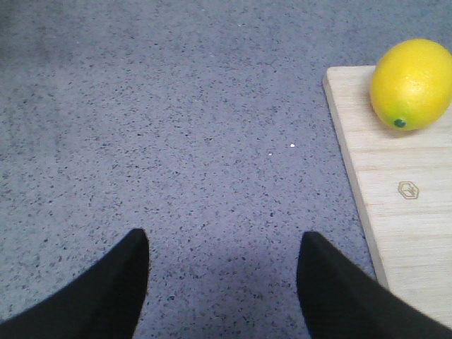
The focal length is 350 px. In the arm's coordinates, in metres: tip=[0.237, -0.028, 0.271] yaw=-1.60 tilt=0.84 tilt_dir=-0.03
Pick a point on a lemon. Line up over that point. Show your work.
Lemon: pixel (412, 78)
Where the gripper would land: (216, 300)
Offset right in the picture ≈ 0.146 m
Offset up in the picture ≈ 0.157 m
Picture right, in the arm's axes = (cos(yaw), sin(yaw)) = (cos(-1.60), sin(-1.60)) = (-0.029, -1.000)
Picture up, in the arm's axes = (-sin(yaw), cos(yaw)) = (1.000, -0.029)
Move = offset right · picture right + offset up · picture up = 0.146 · (-0.029, -1.000) + 0.157 · (1.000, -0.029) = (0.153, -0.151) m
Target = tip + move = (0.237, -0.028) + (0.153, -0.151) = (0.390, -0.179) m
Length of the move = √(0.153² + (-0.151)²) = 0.215 m
Lined up to begin with (within 0.02 m)? 0.215 ≥ 0.02, so no
